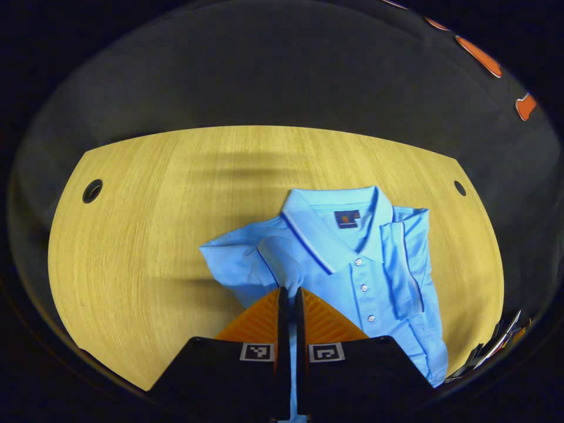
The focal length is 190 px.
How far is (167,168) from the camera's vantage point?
0.244 meters

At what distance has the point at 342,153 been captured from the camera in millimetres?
299

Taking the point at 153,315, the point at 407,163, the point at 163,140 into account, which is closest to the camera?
the point at 153,315

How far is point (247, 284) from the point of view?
6.67 inches

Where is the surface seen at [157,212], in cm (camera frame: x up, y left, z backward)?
(0.0, 16.2, -20.7)

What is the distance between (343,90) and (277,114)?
123 mm

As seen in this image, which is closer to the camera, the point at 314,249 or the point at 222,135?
the point at 314,249

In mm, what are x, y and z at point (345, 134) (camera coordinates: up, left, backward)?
(175, -123, -329)

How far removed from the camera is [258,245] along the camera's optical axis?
188 millimetres

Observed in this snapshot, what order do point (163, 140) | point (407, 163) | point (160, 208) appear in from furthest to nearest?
point (407, 163), point (163, 140), point (160, 208)

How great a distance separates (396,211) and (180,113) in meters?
0.398

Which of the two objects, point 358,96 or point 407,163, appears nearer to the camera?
point 358,96

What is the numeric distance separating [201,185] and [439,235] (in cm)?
38.8

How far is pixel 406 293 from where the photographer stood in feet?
0.566

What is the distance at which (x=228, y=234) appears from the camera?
20.4 cm

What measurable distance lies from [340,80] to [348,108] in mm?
71

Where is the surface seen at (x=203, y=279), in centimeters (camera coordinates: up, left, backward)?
(-8.1, 8.4, -17.6)

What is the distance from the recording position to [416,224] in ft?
0.718

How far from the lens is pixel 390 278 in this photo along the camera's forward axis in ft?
0.631

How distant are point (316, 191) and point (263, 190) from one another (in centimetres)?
7.0

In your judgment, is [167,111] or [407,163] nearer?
[167,111]

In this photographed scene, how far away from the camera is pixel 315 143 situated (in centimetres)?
30.2

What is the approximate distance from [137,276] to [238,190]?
0.182 metres
